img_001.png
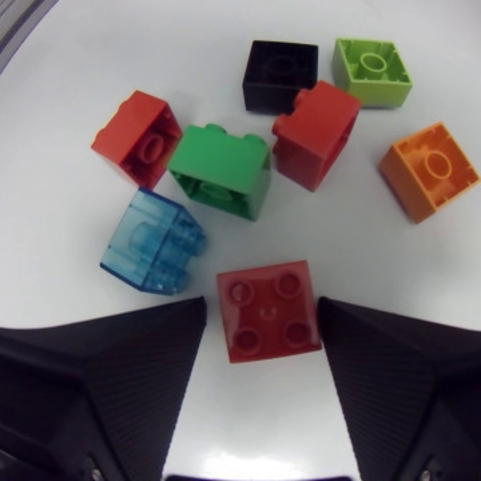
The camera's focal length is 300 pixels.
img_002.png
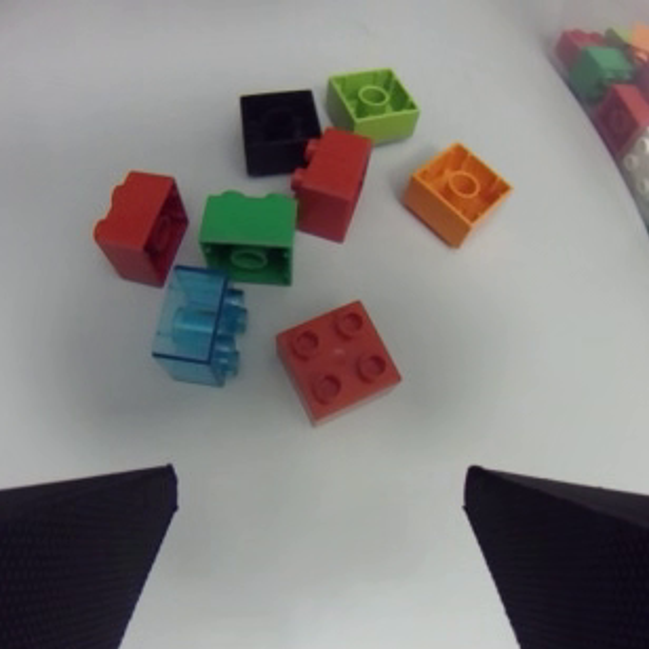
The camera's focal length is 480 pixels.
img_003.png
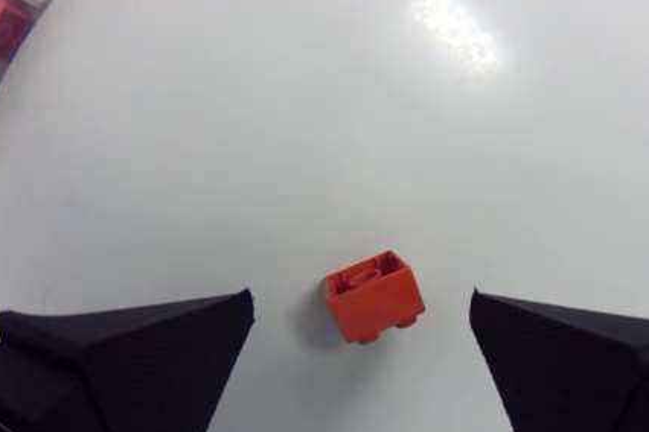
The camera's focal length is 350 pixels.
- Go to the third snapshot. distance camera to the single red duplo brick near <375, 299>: 5 in
